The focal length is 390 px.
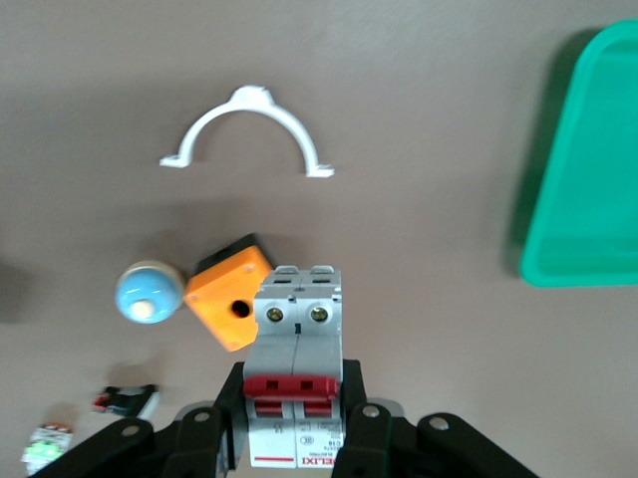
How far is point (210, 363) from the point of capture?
0.464 metres

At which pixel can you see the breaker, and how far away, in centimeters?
(297, 339), 15.5 centimeters

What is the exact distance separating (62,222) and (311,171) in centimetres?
24.6

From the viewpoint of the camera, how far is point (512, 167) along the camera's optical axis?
0.397 metres

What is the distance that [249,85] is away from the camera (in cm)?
33.6

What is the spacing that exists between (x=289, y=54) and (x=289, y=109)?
0.045 metres

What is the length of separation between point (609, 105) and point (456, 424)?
0.412 m

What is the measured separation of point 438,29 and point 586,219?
0.274 metres

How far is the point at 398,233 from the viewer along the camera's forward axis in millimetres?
415

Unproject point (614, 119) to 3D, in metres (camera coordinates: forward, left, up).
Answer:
(0.386, -0.296, 0.122)

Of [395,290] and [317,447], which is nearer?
[317,447]

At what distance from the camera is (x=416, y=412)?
54.1 centimetres

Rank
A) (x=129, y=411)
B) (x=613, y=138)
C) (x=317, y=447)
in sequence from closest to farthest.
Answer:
(x=317, y=447), (x=613, y=138), (x=129, y=411)

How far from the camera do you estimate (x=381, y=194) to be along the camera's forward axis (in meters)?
0.394

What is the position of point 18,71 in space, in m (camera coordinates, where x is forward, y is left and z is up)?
(0.313, 0.247, 0.139)

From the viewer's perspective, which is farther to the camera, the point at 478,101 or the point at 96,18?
the point at 478,101

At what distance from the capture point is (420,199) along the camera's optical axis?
401 mm

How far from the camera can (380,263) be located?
0.429 meters
